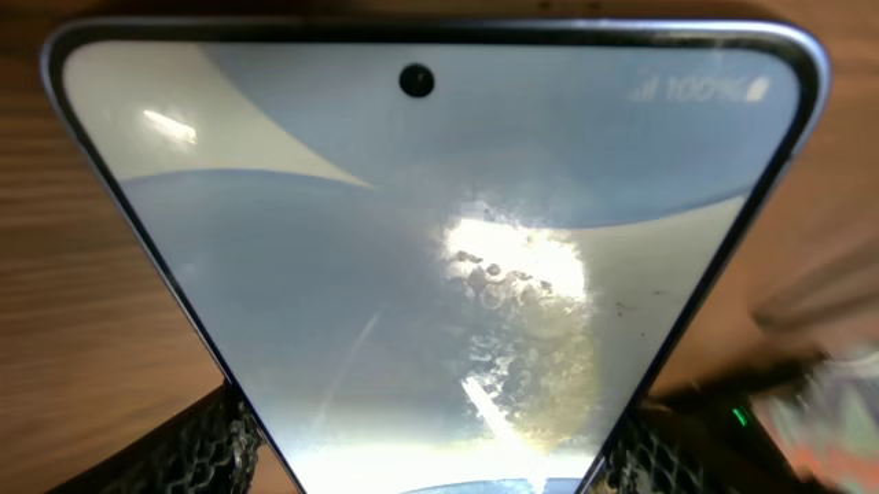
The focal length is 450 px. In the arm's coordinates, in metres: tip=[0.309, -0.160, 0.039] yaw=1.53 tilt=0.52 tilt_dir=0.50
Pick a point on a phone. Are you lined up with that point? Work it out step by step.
Phone: pixel (441, 201)
Where the gripper would land: (435, 405)
Offset right in the picture ≈ 0.003 m
Offset up in the picture ≈ 0.052 m
Picture right, in the arm's axes = (cos(yaw), sin(yaw)) = (cos(1.53), sin(1.53)) = (0.041, 0.999)
Picture up, in the arm's axes = (-sin(yaw), cos(yaw)) = (-0.999, 0.041)
Move = offset right * picture right + offset up * picture up = 0.003 * (0.041, 0.999) + 0.052 * (-0.999, 0.041) = (-0.052, 0.005) m
Target = tip + move = (0.309, -0.160) + (-0.052, 0.005) = (0.257, -0.155) m
Distance to move = sqrt((-0.052)^2 + 0.005^2) = 0.052 m
Lined up (within 0.02 m)? 0.052 >= 0.02, so no
